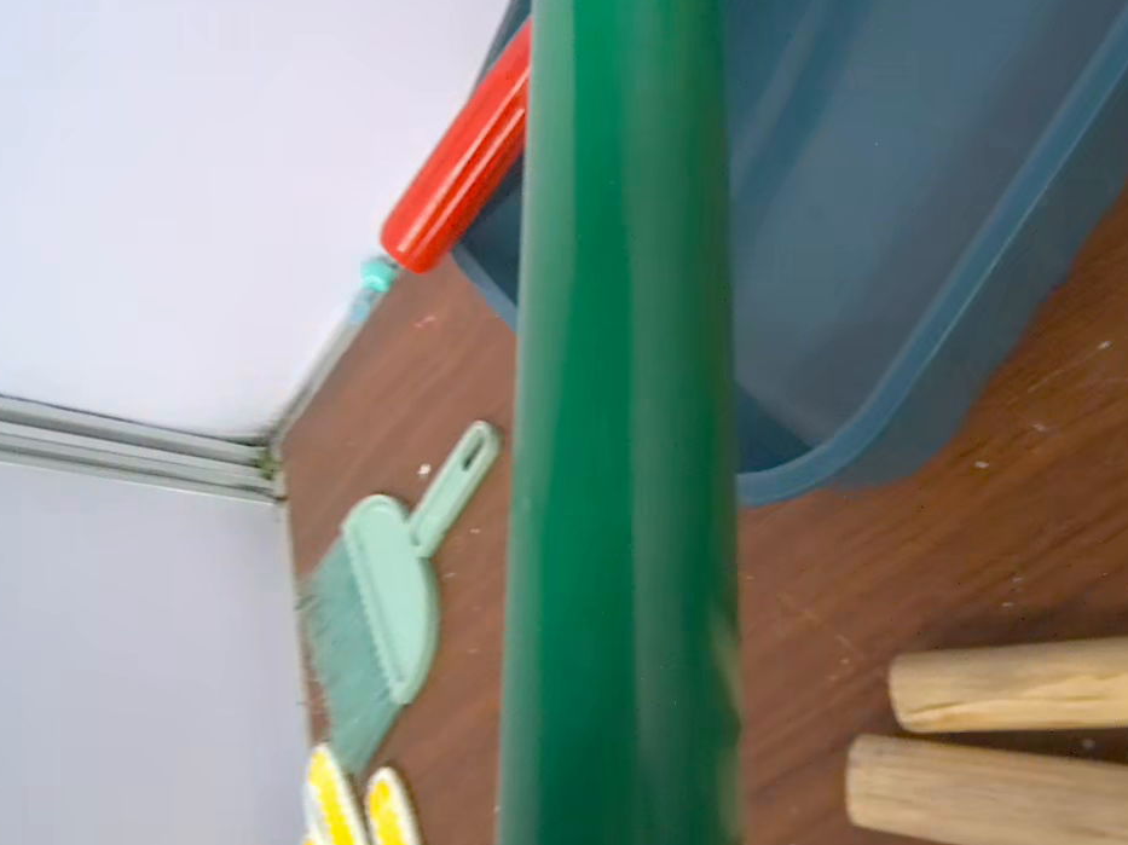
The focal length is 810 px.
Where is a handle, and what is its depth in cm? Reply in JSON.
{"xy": [461, 474], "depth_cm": 41.8}
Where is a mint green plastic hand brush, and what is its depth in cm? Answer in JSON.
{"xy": [372, 595], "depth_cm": 45.2}
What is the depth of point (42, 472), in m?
0.545
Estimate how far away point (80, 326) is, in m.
0.525
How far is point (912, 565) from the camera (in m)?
0.249
